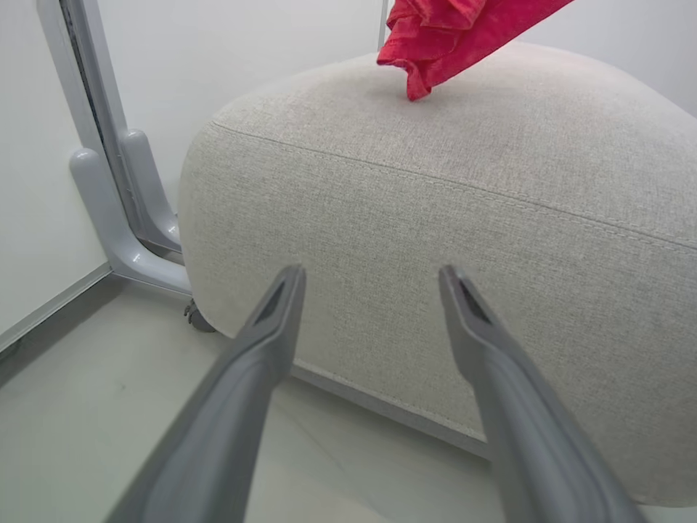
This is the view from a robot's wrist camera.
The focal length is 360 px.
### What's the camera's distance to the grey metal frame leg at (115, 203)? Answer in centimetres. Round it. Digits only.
52

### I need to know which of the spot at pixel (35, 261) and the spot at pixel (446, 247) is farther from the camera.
spot at pixel (35, 261)

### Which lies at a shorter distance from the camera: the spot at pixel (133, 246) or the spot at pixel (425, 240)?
spot at pixel (425, 240)

